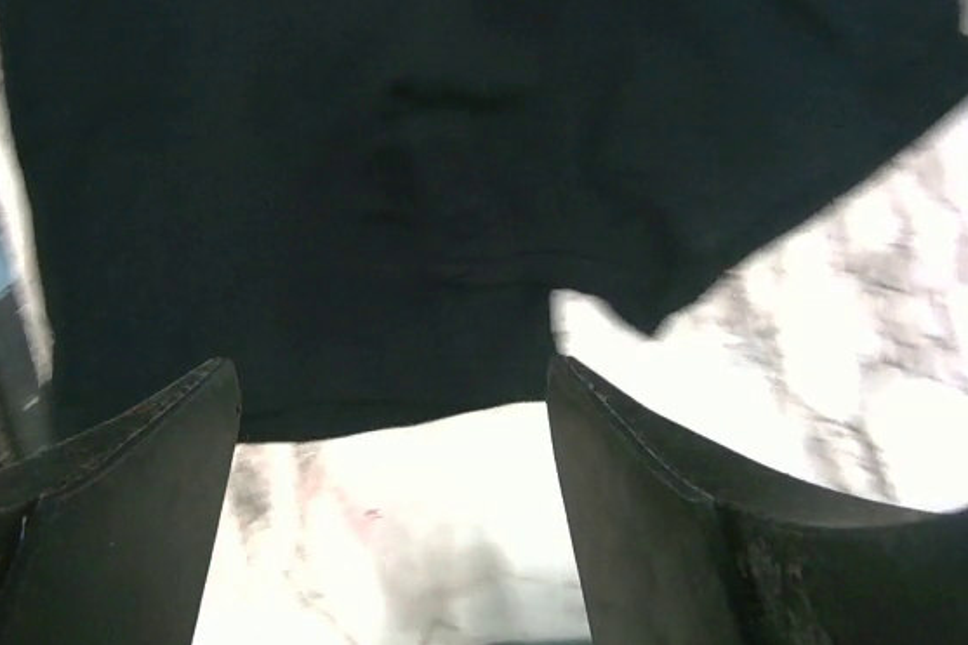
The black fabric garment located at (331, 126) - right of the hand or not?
No.
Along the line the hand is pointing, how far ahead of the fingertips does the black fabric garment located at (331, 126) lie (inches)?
The black fabric garment located at (331, 126) is 4.5in ahead.
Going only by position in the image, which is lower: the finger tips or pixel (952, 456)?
Pixel (952, 456) is lower in the image.
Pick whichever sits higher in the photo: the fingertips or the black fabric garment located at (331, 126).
In the photo, the black fabric garment located at (331, 126) appears higher than the fingertips.
